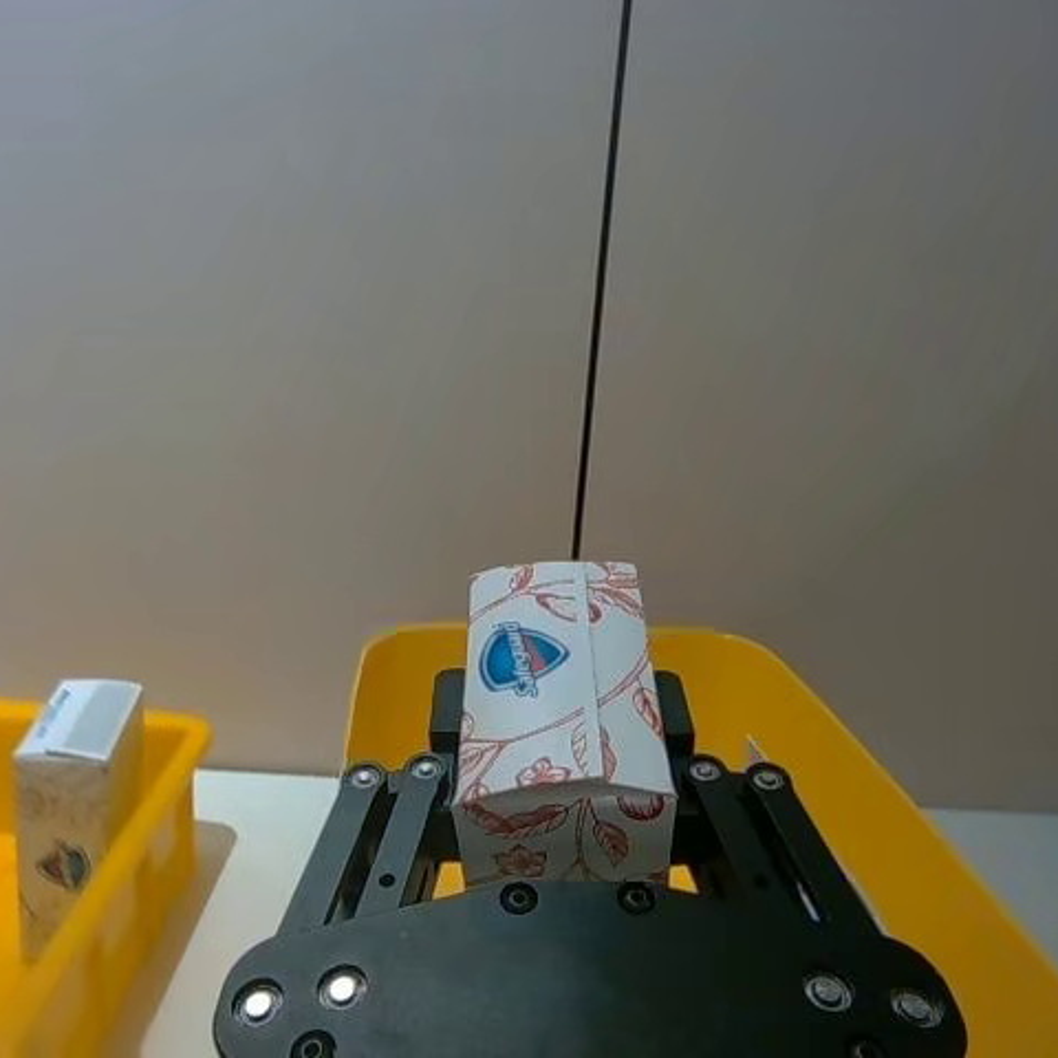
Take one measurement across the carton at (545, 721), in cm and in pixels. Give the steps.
Actual size ~ 3.4 cm
Edges: (461, 724), (660, 719)
Apparent size = sqrt((660 - 461)**2 + (724 - 719)**2) = 199 px
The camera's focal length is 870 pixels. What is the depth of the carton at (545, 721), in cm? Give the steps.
Distance = focal length * actual size / apparent size = 870 * 3.4 / 199 = 14.9 cm
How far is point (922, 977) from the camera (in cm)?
11.2
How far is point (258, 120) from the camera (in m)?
0.400
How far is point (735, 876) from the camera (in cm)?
13.1
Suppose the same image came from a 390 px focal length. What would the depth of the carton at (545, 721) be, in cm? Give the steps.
Distance = focal length * actual size / apparent size = 390 * 3.4 / 199 = 6.7 cm
